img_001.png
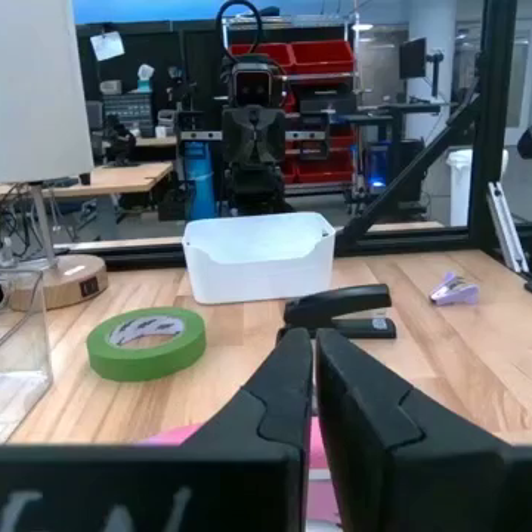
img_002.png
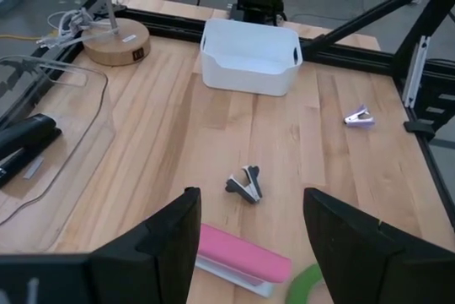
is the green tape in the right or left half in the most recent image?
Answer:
Right.
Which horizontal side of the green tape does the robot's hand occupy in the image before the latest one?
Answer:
Right.
